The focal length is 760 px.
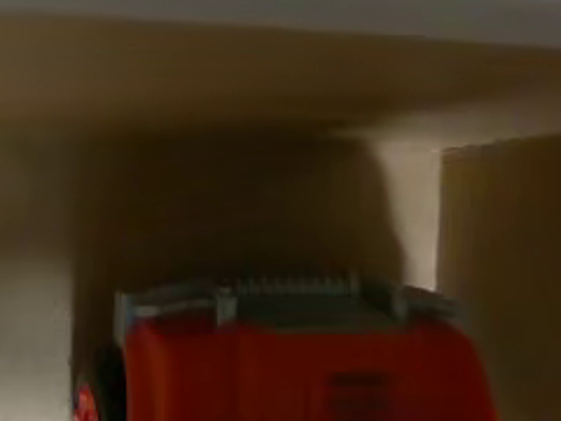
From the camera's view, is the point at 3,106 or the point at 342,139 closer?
the point at 3,106

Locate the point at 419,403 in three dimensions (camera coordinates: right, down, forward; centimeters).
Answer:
(1.7, 2.5, 10.3)

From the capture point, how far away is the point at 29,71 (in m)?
0.069

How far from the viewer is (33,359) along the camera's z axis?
0.134 metres

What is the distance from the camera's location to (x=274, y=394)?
9.8 centimetres

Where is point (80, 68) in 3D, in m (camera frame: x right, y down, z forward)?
(-0.018, -0.013, 0.068)

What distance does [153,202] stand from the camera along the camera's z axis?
14.2 centimetres

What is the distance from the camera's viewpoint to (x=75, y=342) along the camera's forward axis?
0.137 meters

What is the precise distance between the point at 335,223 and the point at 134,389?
0.212 feet

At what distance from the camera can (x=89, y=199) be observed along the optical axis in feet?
0.452

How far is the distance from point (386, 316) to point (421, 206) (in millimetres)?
52

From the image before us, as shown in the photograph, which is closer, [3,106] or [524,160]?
[3,106]

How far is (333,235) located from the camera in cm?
15.5

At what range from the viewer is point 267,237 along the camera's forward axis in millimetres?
150

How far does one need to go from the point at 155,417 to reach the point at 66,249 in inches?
1.98

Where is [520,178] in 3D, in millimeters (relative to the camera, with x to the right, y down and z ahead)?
(39, -5, 139)

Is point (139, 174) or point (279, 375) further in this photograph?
point (139, 174)

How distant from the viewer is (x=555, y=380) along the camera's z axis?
0.131 metres

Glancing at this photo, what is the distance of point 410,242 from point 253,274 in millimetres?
34

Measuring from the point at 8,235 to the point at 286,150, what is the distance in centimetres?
5.6
